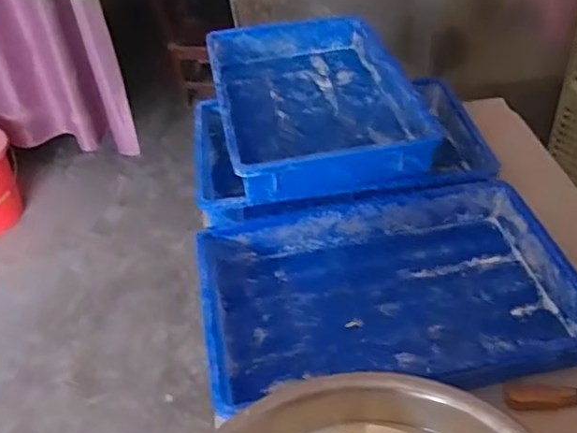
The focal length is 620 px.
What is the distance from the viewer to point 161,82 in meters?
2.782

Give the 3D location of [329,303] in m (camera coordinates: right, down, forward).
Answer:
(0.056, 0.119, 0.842)

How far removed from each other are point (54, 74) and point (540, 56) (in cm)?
161.4

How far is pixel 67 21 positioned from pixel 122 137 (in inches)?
17.20

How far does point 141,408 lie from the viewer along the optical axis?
166.1 centimetres

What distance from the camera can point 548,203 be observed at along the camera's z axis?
107.3 centimetres

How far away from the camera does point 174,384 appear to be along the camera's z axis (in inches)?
66.18

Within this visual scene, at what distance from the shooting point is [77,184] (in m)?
2.471

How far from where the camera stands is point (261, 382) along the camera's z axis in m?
0.767

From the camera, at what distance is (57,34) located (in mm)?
2083

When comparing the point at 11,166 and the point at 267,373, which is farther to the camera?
the point at 11,166

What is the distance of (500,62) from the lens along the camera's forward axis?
1.880 m

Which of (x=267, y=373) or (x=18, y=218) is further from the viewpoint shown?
(x=18, y=218)

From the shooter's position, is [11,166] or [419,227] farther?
[11,166]

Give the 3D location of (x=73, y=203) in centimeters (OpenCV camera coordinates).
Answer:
(-79.5, -4.7, 234.4)

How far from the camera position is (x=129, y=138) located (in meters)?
2.326

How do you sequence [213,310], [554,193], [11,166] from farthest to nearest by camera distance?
[11,166] → [554,193] → [213,310]

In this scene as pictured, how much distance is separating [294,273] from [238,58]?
535 mm

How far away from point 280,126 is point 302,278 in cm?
30.0

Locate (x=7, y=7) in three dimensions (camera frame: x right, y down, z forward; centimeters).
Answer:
(-89.8, -67.0, 205.9)

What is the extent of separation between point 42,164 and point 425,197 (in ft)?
6.748

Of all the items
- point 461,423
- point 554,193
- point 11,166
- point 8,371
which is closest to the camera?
point 461,423

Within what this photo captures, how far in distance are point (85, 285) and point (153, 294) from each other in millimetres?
289
